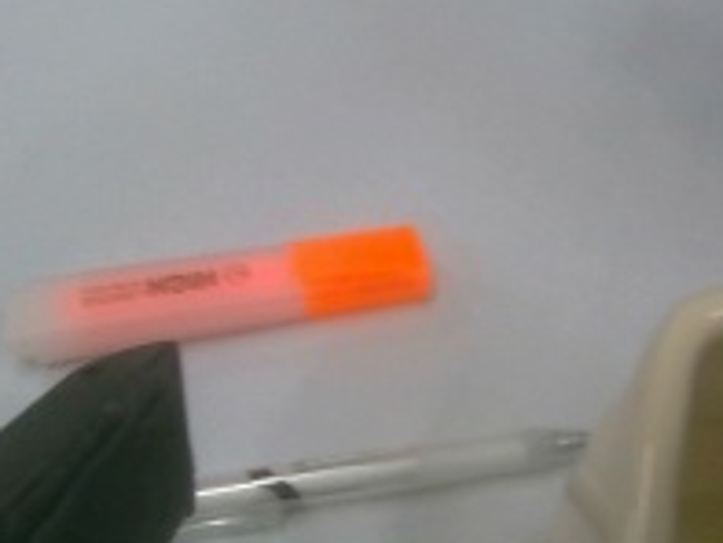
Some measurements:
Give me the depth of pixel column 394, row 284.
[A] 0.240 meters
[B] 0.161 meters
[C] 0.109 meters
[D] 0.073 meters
[A] 0.240 meters
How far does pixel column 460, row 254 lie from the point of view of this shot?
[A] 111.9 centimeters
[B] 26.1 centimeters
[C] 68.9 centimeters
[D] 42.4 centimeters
[B] 26.1 centimeters
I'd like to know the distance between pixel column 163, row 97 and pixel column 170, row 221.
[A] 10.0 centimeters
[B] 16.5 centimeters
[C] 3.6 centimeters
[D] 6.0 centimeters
[D] 6.0 centimeters
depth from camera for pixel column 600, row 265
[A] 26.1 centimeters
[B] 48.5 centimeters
[A] 26.1 centimeters
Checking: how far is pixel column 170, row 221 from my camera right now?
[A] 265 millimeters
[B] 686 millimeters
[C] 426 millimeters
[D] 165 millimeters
[A] 265 millimeters
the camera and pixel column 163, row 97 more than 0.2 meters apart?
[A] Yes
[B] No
[A] Yes
